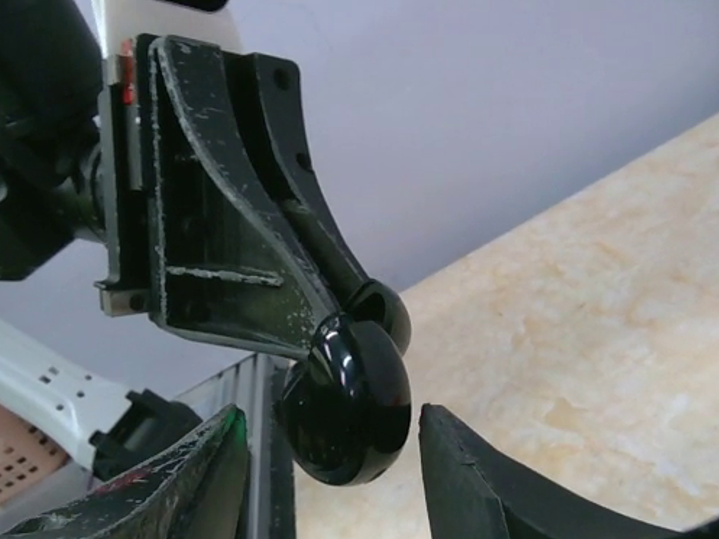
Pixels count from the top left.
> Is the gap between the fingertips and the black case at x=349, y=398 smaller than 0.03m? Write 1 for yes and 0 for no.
1
